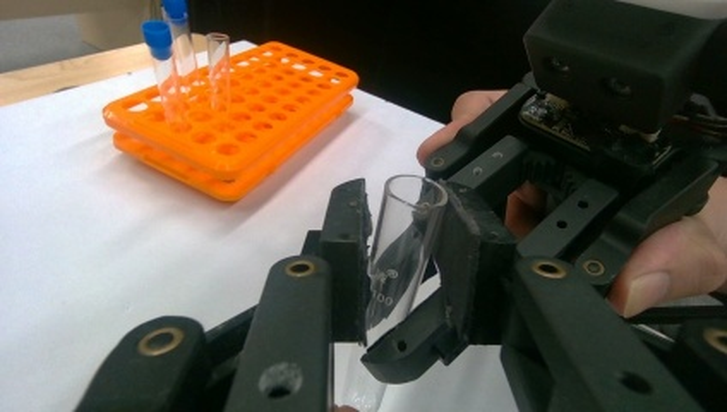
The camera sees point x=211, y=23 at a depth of 130.8 cm.
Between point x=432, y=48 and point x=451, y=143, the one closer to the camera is point x=451, y=143.
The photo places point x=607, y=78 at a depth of 9.8 cm.
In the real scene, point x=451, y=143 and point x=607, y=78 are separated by 5.4 cm, point to point.
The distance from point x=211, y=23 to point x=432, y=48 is 81.0 cm.
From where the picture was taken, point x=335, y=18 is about 114.8 cm away.
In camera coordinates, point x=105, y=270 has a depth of 23.6 cm.
